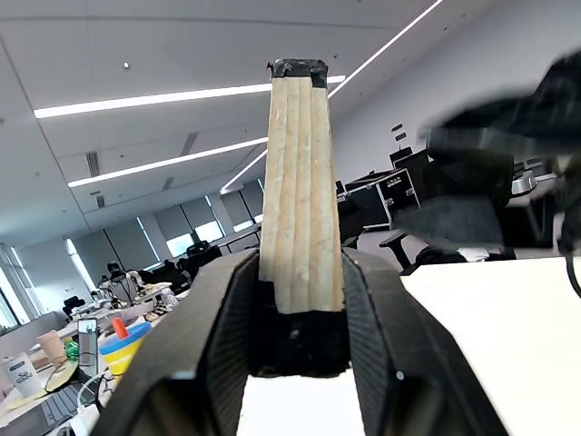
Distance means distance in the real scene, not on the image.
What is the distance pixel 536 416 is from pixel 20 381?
1563 mm

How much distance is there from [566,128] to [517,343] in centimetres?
37.6

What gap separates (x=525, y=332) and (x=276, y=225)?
46.1 cm

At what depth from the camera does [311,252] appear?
0.094 m

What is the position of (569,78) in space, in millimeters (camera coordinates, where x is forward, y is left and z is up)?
(119, -121, 70)

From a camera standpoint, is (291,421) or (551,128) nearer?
(551,128)

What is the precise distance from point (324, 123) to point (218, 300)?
0.090 m

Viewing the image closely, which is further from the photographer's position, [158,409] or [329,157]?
[329,157]

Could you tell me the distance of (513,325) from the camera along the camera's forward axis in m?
0.409

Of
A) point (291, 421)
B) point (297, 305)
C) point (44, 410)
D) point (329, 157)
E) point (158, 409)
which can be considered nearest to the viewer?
point (158, 409)

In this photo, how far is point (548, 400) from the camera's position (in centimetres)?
28.4

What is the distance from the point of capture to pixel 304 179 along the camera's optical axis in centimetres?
10.6

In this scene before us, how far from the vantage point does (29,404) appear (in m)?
0.936

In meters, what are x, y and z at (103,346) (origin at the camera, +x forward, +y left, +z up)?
(0.452, 0.316, -0.179)

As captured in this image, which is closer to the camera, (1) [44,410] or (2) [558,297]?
(2) [558,297]

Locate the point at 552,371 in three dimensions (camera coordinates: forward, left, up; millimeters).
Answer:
(313, -296, -156)

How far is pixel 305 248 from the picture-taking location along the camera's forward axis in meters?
0.094

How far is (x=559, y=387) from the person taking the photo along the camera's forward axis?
0.956ft

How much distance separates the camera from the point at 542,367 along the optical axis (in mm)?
323

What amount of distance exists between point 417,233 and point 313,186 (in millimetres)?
63

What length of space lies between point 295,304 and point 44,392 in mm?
1418

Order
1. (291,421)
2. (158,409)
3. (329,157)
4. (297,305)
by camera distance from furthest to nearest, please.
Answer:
1. (291,421)
2. (329,157)
3. (297,305)
4. (158,409)

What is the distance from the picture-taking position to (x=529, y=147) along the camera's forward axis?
113mm
